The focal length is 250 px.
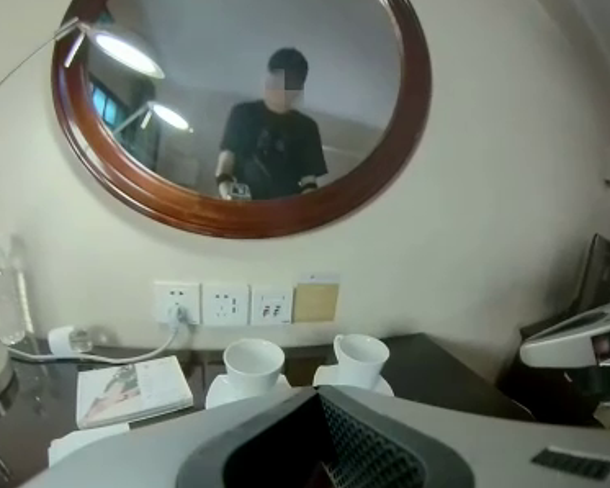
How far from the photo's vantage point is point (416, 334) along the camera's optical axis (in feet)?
2.08

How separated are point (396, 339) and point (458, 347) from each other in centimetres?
34.8

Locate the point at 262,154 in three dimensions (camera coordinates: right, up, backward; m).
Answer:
(-0.079, 0.165, -0.443)

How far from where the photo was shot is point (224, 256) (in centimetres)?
46.9

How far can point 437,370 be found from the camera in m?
0.46

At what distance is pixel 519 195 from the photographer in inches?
27.39

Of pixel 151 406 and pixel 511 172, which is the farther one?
pixel 511 172

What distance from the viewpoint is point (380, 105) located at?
0.49m

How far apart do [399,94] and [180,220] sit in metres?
0.54

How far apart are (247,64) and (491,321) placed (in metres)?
1.10

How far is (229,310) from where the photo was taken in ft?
1.57

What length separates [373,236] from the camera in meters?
0.55

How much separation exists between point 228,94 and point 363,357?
53.4 centimetres

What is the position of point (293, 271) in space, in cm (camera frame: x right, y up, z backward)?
(-2.4, -5.6, -51.3)

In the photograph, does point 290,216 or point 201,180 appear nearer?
point 201,180

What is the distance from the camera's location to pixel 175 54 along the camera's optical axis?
0.37m

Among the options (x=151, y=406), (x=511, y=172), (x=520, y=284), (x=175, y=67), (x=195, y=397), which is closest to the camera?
(x=151, y=406)

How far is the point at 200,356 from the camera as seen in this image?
45.7 cm

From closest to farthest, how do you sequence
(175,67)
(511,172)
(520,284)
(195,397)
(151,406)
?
(151,406) → (195,397) → (175,67) → (511,172) → (520,284)

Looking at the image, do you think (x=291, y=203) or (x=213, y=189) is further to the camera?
(x=291, y=203)

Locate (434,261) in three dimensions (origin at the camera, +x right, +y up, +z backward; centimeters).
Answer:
(35.3, -4.4, -62.0)

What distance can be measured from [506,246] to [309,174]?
2.470ft

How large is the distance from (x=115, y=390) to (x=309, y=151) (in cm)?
53.1
